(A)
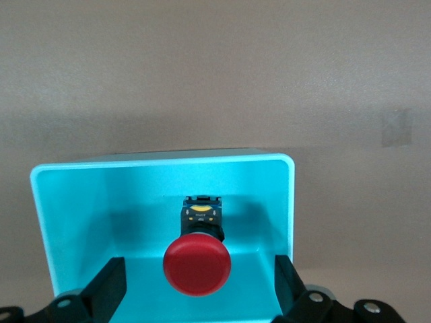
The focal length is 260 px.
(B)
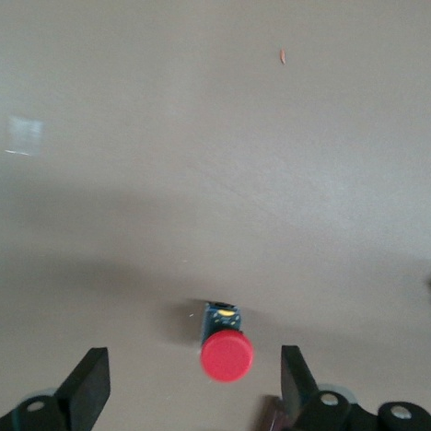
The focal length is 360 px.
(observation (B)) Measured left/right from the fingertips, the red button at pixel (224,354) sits 1.5 cm to the right.
